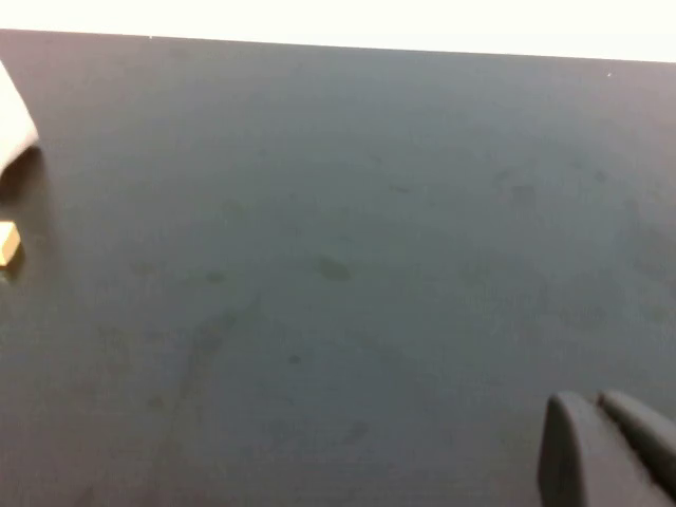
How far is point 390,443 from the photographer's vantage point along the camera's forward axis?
0.274 metres

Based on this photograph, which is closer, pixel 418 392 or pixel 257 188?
pixel 418 392

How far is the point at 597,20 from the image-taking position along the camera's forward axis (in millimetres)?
553

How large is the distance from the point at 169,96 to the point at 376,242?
21.2cm

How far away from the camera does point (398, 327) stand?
32.2 centimetres

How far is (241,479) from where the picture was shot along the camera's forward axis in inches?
10.12

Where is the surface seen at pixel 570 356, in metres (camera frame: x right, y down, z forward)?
(0.115, 0.044, 0.316)

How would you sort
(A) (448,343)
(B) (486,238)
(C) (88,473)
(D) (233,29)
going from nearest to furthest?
1. (C) (88,473)
2. (A) (448,343)
3. (B) (486,238)
4. (D) (233,29)

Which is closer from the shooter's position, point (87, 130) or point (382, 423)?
point (382, 423)

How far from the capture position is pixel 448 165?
0.432 meters

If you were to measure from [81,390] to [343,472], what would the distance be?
0.120 m

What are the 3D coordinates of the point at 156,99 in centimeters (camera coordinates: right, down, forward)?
(-13.0, -12.2, 47.0)

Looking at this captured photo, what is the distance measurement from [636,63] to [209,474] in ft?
1.686

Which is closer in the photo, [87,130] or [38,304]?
[38,304]

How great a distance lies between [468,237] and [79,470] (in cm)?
23.9

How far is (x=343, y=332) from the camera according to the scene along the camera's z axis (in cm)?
31.7

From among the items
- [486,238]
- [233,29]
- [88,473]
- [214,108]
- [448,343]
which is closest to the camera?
[88,473]

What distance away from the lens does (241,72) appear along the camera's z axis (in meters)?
0.509

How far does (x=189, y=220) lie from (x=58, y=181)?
0.089 meters

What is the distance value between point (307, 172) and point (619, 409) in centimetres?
32.7

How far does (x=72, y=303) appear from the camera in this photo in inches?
12.55

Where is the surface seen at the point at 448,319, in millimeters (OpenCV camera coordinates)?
(58, 27, 329)

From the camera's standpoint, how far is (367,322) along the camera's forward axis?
12.72 inches
